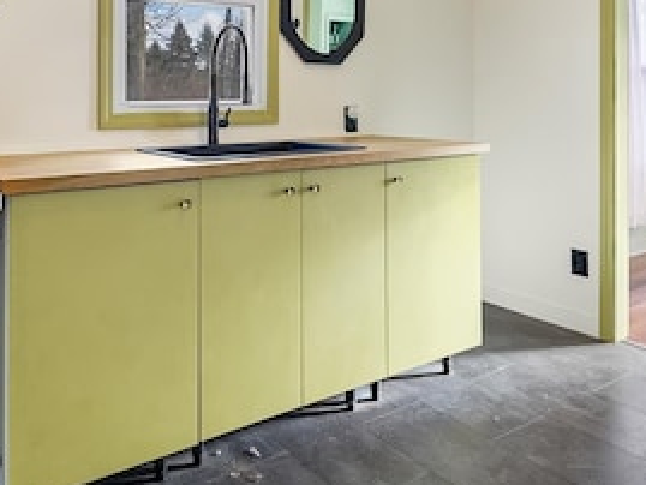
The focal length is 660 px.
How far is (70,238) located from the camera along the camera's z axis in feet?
5.22

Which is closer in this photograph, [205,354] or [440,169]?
[205,354]

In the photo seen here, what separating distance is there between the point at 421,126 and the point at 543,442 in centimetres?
163

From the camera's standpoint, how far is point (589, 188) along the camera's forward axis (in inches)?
129

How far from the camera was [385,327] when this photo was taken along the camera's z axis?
8.07 ft

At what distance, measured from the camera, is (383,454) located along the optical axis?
222 cm

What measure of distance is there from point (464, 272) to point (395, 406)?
59 cm

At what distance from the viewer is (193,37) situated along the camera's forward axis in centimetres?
249

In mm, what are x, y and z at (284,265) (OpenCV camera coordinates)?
(-134, 62, 2078)

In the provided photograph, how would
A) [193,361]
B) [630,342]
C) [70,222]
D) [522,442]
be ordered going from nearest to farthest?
[70,222]
[193,361]
[522,442]
[630,342]

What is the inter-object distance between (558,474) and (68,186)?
64.9 inches

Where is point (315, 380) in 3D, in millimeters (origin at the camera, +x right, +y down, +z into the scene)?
(-44, 441, 2259)

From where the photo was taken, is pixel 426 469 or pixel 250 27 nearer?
pixel 426 469

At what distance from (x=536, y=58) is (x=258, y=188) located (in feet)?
6.53

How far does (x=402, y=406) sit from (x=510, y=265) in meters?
1.38

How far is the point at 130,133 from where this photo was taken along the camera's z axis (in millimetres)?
2305

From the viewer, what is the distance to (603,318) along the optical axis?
3309mm

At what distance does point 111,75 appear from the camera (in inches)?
86.7

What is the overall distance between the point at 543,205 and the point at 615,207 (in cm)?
33

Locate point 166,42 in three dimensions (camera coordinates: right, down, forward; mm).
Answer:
(-609, -777, 2414)

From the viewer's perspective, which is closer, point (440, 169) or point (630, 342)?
point (440, 169)

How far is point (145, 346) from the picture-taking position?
178 cm

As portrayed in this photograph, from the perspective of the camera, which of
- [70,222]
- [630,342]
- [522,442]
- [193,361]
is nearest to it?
[70,222]
